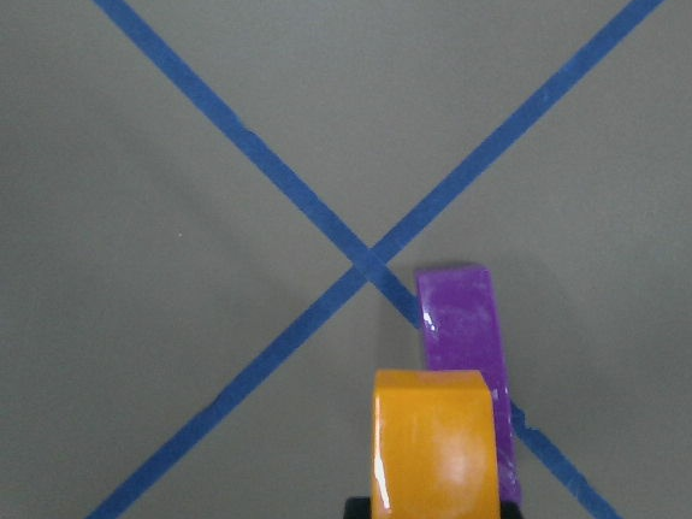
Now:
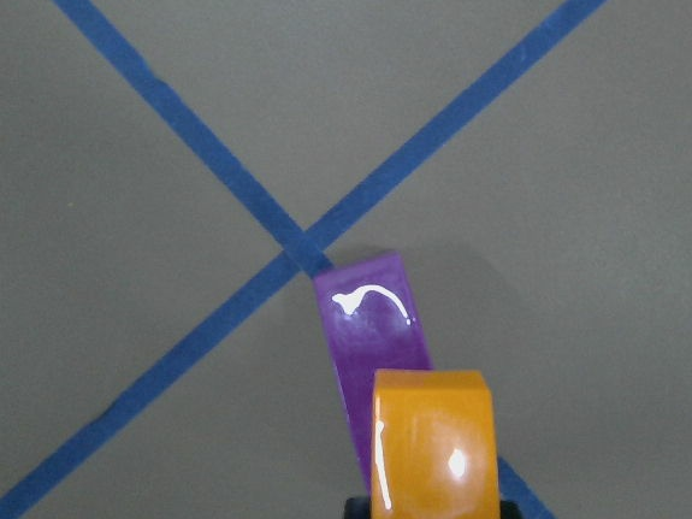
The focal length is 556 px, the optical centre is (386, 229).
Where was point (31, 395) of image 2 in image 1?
[152, 392]
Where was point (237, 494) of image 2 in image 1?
[322, 468]
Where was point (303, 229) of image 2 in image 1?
[369, 247]
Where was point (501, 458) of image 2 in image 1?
[540, 432]
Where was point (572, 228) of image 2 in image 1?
[592, 237]
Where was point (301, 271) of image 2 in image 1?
[368, 282]
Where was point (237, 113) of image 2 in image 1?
[312, 154]
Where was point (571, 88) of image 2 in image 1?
[586, 121]
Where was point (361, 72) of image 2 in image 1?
[412, 116]
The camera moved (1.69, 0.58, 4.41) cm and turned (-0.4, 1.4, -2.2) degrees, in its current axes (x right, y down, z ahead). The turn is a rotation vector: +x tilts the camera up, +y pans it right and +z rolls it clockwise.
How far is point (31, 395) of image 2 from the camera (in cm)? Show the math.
In image 1: (152, 392)
Lens distortion: small
With the camera's turn undone = (152, 392) rotated by (0.4, -1.4, 2.2) degrees = (130, 380)
Shift in x = 130 - 31 = 99 px
Pixels from centre = 130 - 386 = -256 px
Depth = (focal length · move right - pixels from centre · move ahead) / shift = (556 · 1.69 - (-256) · 4.41) / 99 = (939.64 - (-1128.96)) / 99 = 2068.6 / 99 = 20.9 cm
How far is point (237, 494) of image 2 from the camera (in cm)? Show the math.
In image 1: (322, 468)
Lens distortion: small
With the camera's turn undone = (322, 468) rotated by (0.4, -1.4, 2.2) degrees = (299, 461)
Shift in x = 299 - 237 = 62 px
Pixels from centre = 299 - 386 = -87 px
Depth = (focal length · move right - pixels from centre · move ahead) / shift = (556 · 1.69 - (-87) · 4.41) / 62 = (939.64 - (-383.67)) / 62 = 1323.31 / 62 = 21.3 cm
